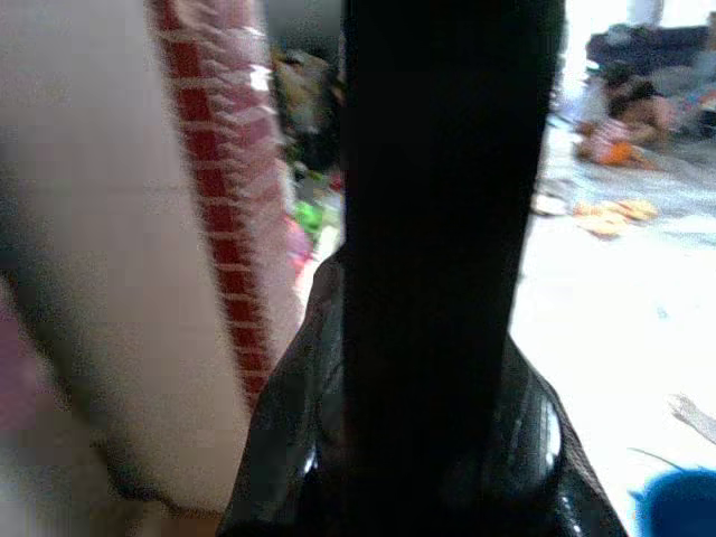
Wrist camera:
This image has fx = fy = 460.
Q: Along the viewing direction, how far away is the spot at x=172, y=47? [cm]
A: 53.3cm
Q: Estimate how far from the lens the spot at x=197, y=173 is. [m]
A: 0.605m
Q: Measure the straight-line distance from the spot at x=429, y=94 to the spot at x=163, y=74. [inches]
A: 23.5in
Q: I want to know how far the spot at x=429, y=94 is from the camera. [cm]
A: 5.0cm
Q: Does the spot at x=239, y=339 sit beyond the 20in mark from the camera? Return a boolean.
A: True
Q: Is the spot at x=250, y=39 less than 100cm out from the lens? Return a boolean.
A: True
